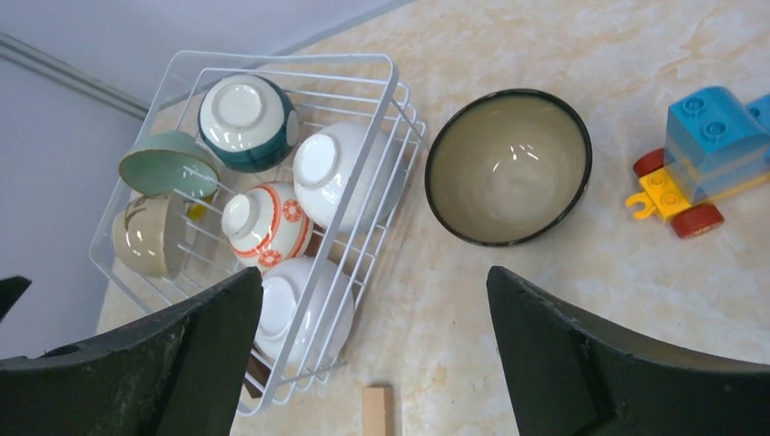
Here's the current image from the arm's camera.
- From the tips of the fingers, how far forward along the approach axis is the beige bowl located at [148, 226]?
- ~20.7 centimeters
- From fingertips to the toy brick car, what's the distance?
- ~18.1 centimeters
- Where does the beige bowl located at [148, 226] sit, left or right, with respect to the gripper?
- left
